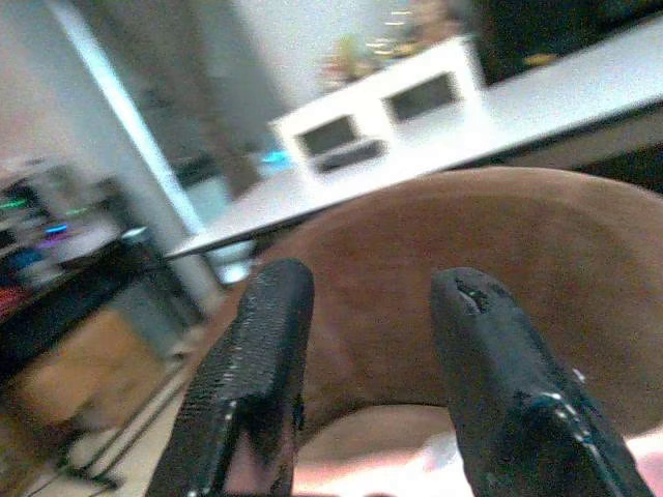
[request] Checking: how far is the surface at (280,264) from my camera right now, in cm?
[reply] About 9cm
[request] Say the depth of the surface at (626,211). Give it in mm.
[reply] About 494mm
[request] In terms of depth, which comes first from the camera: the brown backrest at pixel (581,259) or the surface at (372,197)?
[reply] The brown backrest at pixel (581,259)
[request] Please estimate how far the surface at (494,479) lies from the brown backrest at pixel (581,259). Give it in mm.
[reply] About 506mm
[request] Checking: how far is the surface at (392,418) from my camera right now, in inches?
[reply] About 29in
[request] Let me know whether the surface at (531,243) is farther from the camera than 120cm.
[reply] No
